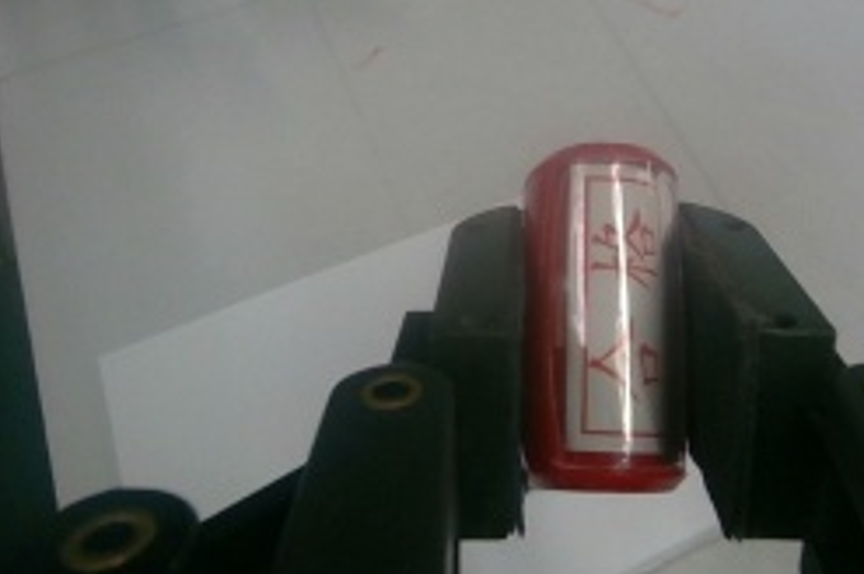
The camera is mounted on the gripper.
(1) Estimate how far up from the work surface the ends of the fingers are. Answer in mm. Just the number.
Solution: 101
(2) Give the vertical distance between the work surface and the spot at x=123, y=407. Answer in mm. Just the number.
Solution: 0
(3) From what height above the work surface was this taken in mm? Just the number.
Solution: 203
